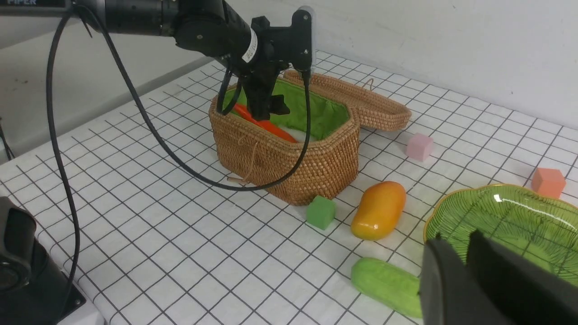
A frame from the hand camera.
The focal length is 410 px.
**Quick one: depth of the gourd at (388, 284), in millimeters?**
526

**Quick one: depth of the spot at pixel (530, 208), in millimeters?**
630

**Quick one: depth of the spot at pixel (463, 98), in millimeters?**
933

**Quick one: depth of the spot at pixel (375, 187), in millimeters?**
655

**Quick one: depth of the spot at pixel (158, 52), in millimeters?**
1108

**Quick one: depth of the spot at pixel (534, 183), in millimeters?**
680

